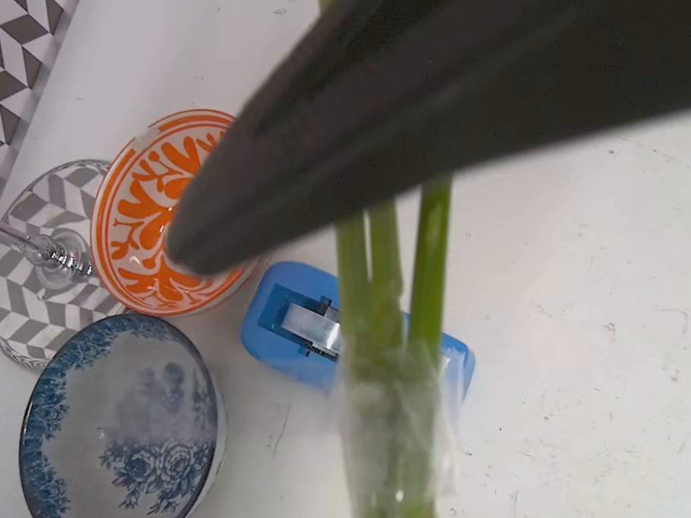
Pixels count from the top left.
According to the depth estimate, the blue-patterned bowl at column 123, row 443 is 299 millimeters from the camera.
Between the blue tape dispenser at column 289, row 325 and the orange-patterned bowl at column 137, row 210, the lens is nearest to the blue tape dispenser.
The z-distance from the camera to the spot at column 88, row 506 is 274 millimeters.
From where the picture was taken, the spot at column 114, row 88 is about 421 millimeters away.
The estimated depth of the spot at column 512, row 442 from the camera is 255 millimeters.
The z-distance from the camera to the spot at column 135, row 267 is 305 millimeters.
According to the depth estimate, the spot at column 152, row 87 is 410 millimeters from the camera.
